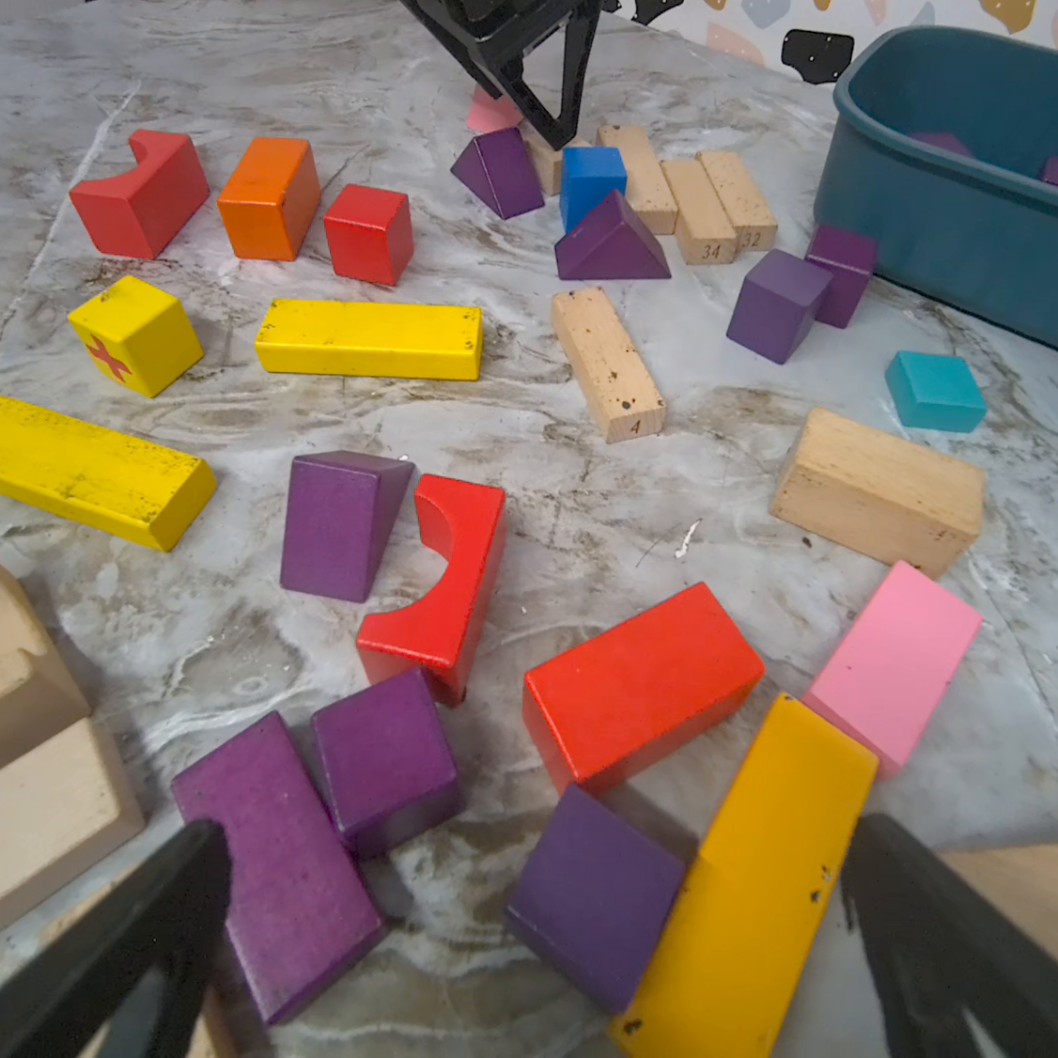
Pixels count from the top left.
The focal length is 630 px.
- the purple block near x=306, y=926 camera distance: 14.1 centimeters
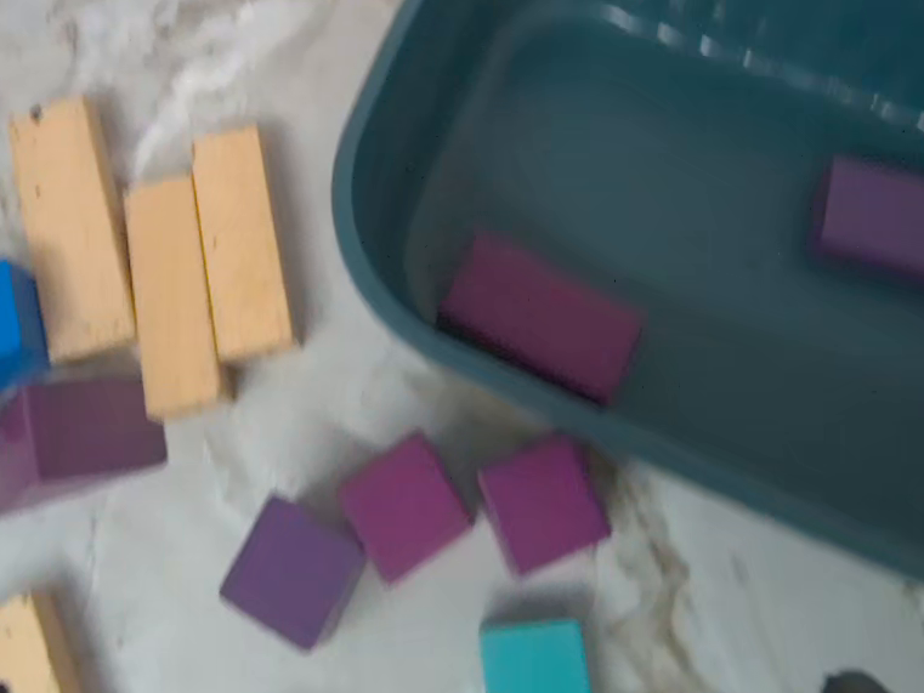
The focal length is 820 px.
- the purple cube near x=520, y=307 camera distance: 25.3 centimeters
